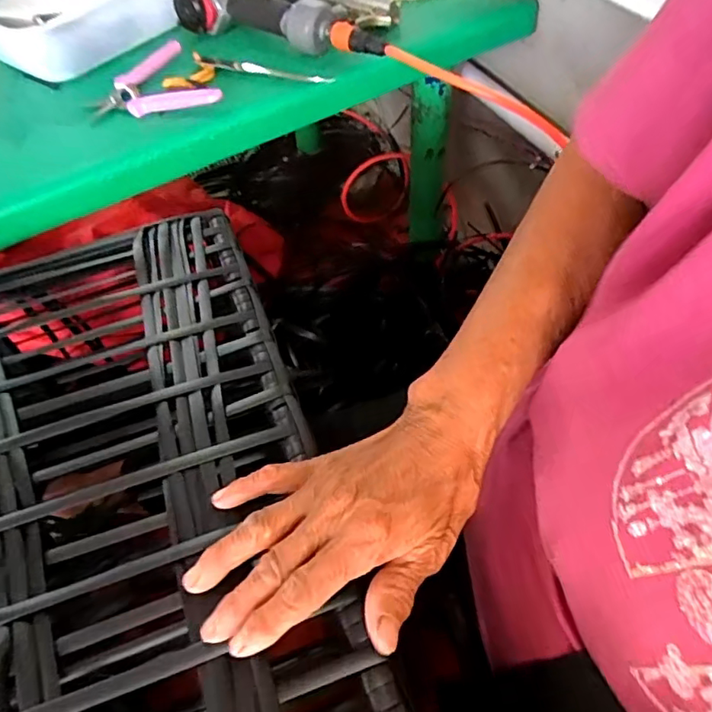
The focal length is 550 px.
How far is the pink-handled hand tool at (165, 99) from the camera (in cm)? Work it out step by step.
Edge pixels: (93, 112), (220, 89)
Actual size across the view: about 13.4 cm
Size in the image = sqrt((220 - 93)^2 + (112 - 89)^2) = 129 px
Depth = focal length * actual size / size in the image = 550 * 13.4 / 129 = 57.1 cm
